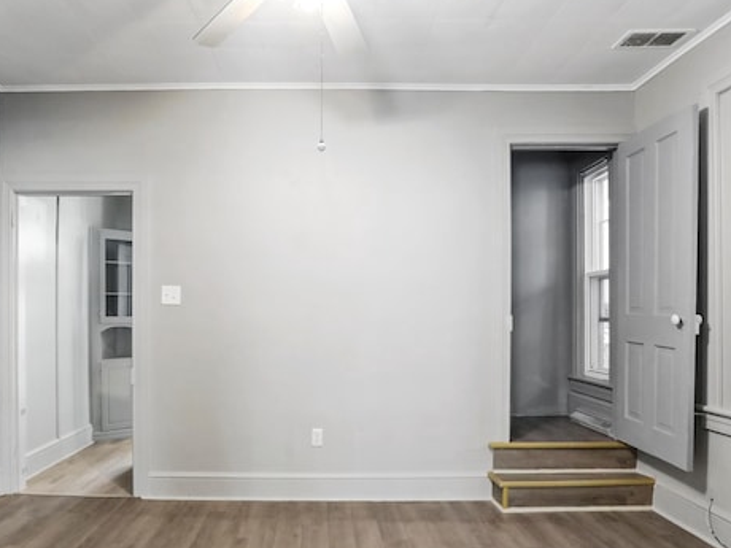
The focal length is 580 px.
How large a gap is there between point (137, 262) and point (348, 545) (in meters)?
2.16

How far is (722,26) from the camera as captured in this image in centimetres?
325

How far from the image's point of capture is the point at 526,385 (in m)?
5.02

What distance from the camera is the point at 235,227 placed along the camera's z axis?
148 inches

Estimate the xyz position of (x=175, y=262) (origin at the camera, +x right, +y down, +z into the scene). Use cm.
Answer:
(-124, -7, 370)

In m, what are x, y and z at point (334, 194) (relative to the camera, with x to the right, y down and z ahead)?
(-0.21, -0.52, 3.83)

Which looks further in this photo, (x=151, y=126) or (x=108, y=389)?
(x=108, y=389)

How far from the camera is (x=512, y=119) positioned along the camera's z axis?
4000 mm

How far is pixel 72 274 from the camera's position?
16.0 ft

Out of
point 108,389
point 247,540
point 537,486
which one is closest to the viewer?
point 247,540

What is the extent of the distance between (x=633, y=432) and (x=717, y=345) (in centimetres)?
81

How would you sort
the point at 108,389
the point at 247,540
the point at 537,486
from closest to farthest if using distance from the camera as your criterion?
1. the point at 247,540
2. the point at 537,486
3. the point at 108,389

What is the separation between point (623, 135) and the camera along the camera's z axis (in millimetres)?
4058

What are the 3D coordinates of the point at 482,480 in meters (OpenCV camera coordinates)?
(0.75, 1.34, 3.77)

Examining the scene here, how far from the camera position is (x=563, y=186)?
5.19 meters

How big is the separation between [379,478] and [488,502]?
0.71 meters

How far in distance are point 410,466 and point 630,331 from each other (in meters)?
1.62

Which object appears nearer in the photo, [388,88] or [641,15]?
[641,15]

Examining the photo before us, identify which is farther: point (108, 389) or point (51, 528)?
point (108, 389)

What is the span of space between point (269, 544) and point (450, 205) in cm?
235

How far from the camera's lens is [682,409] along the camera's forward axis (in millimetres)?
3245

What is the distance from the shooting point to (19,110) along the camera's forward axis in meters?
3.71

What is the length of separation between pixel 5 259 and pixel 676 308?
4086 mm
